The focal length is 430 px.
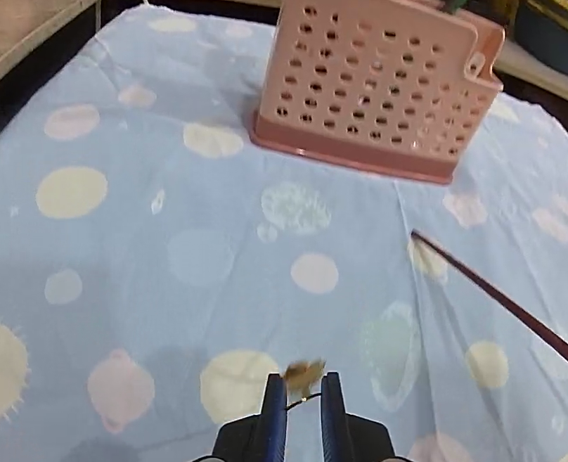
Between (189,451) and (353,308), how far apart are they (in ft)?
0.424

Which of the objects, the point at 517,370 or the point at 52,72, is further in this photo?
the point at 52,72

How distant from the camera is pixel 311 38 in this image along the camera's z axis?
0.929 feet

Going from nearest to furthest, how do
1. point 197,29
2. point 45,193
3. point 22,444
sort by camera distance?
point 22,444 → point 45,193 → point 197,29

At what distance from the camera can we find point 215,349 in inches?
8.75

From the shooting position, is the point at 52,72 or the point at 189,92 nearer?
the point at 189,92

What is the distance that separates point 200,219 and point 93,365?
11.8 centimetres

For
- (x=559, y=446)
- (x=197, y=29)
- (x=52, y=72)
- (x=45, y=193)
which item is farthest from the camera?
(x=197, y=29)

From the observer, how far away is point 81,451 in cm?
16.9

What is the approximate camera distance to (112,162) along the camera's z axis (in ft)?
0.979

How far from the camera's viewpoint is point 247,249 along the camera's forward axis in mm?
271

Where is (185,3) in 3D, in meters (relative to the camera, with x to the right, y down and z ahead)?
(-0.159, -0.368, 0.615)

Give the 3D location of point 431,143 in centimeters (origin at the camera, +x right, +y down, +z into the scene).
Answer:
(12.2, -7.5, 34.2)

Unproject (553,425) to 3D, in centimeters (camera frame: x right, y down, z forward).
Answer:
(17.7, 12.4, 22.3)

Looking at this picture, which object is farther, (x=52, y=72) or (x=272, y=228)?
(x=52, y=72)

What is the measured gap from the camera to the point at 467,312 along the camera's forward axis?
0.273 m

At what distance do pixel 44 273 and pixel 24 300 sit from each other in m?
0.021

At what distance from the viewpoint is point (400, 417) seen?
0.214 m

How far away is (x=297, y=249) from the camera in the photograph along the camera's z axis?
0.280 meters

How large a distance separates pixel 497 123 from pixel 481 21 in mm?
216

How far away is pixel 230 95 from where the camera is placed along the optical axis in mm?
388

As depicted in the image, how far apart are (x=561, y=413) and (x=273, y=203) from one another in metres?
0.251

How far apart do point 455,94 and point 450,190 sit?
9.0 cm
